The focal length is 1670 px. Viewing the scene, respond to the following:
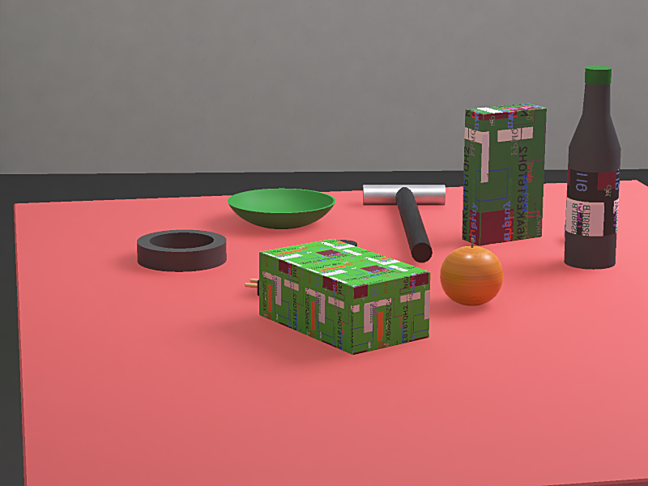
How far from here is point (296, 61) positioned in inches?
210.53

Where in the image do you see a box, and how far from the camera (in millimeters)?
(504, 173), 2036 millimeters

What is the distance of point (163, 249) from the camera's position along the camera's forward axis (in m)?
1.927

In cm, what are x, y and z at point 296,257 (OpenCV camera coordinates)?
(-2.9, 1.5, 171.6)

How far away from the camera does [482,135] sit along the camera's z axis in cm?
200.7

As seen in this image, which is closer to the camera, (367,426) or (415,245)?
(367,426)

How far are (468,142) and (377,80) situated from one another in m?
3.368

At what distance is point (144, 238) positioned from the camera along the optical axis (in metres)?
1.974

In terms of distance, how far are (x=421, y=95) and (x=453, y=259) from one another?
3.661 meters

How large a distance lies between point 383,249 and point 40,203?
0.511 metres

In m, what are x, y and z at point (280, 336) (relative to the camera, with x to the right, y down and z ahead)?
(-0.044, 0.095, 1.688)

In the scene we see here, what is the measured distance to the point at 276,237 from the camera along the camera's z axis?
2078mm

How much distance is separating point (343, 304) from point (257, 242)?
0.439 metres

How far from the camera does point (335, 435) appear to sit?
1421mm

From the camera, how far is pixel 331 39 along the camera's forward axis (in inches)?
210.07

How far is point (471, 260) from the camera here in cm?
176.6

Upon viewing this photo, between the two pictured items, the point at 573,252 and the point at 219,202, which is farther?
the point at 219,202

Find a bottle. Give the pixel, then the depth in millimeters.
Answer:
(593, 179), 1913 millimeters
